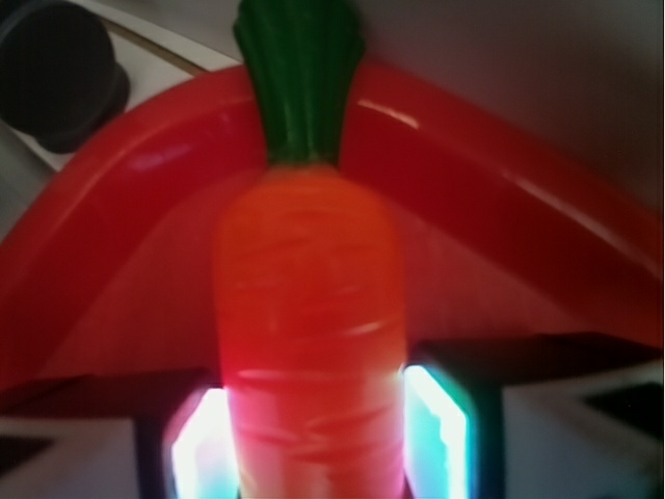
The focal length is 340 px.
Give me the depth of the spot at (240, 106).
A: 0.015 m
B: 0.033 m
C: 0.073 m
C: 0.073 m
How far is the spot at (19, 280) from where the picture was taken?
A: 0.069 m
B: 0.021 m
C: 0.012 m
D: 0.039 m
A: 0.069 m
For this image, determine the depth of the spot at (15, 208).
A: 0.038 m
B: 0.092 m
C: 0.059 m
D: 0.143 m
B: 0.092 m
